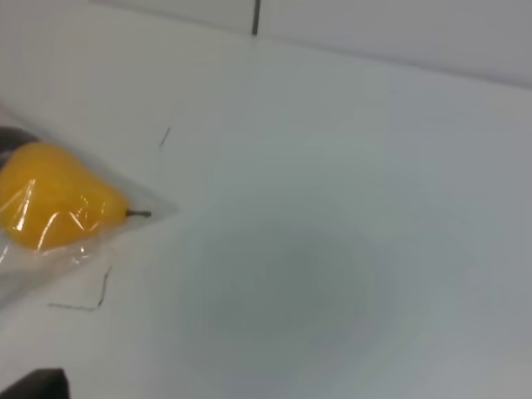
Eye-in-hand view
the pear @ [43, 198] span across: 8.3cm
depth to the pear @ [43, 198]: 46.9cm
